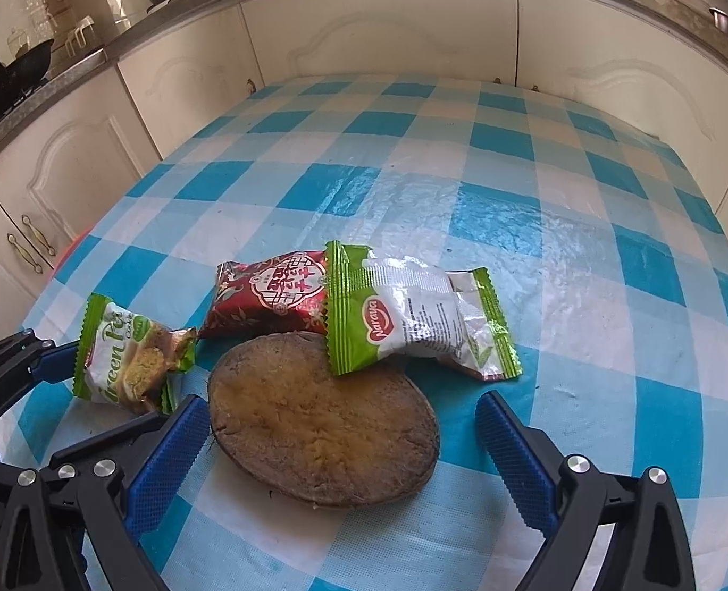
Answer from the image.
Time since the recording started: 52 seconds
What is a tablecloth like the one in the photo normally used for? Covering and protecting a table
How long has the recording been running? 52 seconds
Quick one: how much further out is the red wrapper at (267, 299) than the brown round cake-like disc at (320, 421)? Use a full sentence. The additional distance from the camera to the red wrapper at (267, 299), beyond the brown round cake-like disc at (320, 421), is 3.1cm.
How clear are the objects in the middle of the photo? They are fairly sharp and well enough lit to see clearly.
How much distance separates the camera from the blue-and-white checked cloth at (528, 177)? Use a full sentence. The blue-and-white checked cloth at (528, 177) is at a depth of 20.6cm.
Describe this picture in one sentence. A black gripper with blue pads reaches toward a flat brown oval object and three small wrapped packets on a blue-and-white checked tablecloth in a kitchen.
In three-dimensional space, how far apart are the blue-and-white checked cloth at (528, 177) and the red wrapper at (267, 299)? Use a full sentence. The vector from the blue-and-white checked cloth at (528, 177) to the red wrapper at (267, 299) has a length of 19.7cm.
